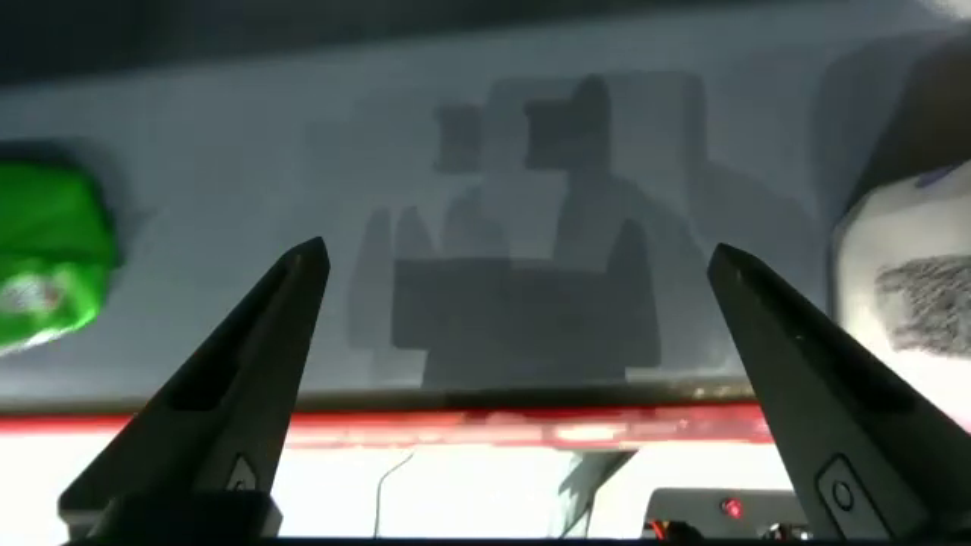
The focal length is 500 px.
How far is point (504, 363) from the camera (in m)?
0.176
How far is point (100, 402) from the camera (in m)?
0.191
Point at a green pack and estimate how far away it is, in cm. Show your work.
Location: (58, 247)
Edge pixels: (59, 167), (59, 335)
Size in pixels = 335 - 167 = 168 px
Actual size ≈ 6.5 cm
Distance from the camera = focal length × actual size / size in pixels = 500 × 6.5 / 168 = 19.3 cm
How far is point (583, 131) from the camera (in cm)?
18.1
